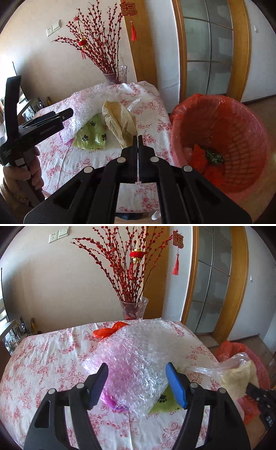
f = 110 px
**What is the true 3D distance from the crumpled yellow bag at column 120, row 120 to the green paw-print bag at column 91, row 134? I need it in millimeters.**
roughly 128 mm

**Please report the distance between the lens and pixel column 51, row 76. I need it in millimeters.**
roughly 730 mm

**Work out how far pixel column 193, row 136 is from the camera's viewpoint. I need it in millimeters.**
roughly 308 mm

**Need depth of the crumpled yellow bag at column 120, row 120 from the camera. I need it in millimeters.**
roughly 137 mm

**How far does the green paw-print bag at column 91, row 134 lie from the point of view of this shot? I need it in millimeters.**
roughly 225 mm

